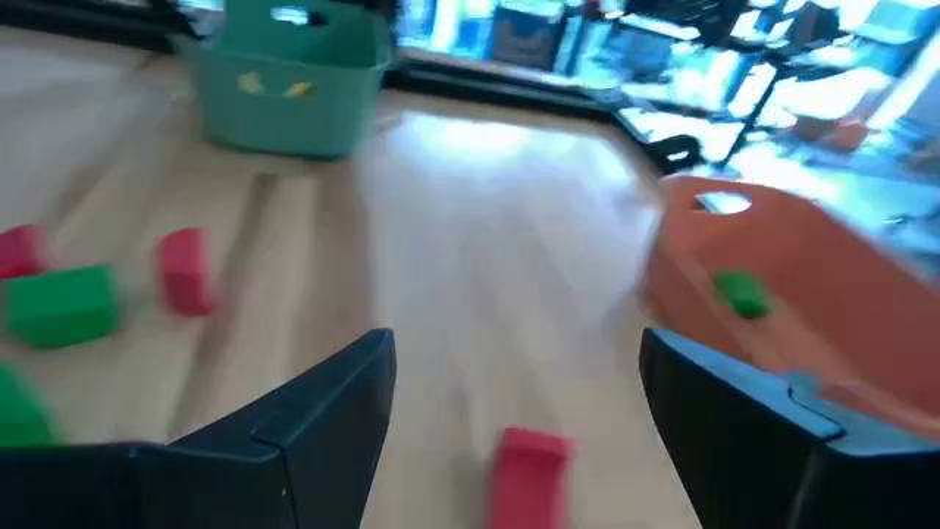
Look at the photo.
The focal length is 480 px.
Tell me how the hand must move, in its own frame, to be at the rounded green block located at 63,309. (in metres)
0.193m to the left; 0.035m down; 0.091m forward

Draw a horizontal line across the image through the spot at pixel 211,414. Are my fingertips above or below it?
above

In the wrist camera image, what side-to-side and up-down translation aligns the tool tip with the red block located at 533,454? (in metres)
0.012m to the right; 0.088m down

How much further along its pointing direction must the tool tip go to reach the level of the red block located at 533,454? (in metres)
~0.063m

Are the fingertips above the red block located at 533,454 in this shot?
yes

